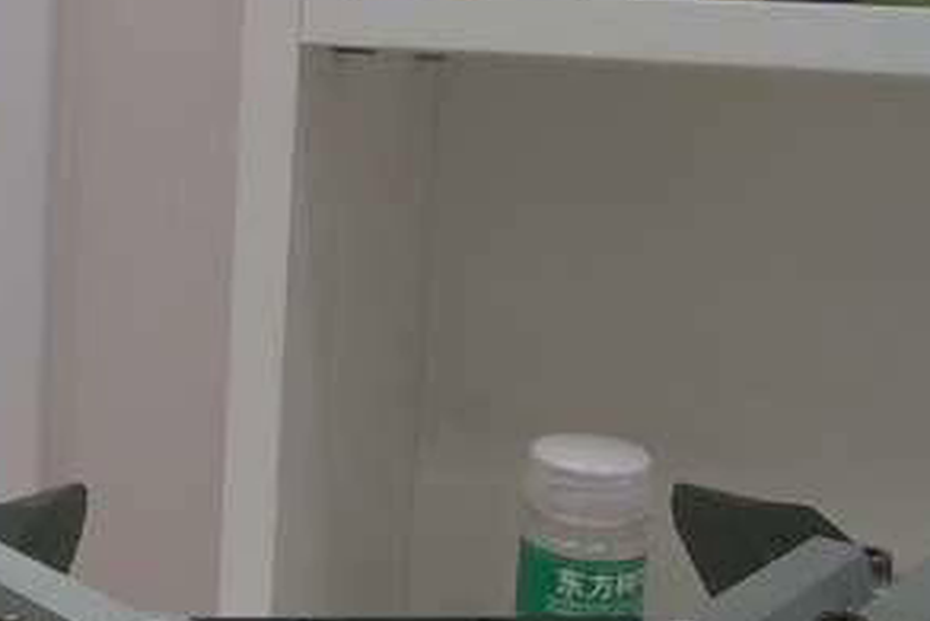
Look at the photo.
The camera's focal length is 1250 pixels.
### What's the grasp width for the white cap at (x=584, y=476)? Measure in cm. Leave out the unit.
3.9

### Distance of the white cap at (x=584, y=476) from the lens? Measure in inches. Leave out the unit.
15.3

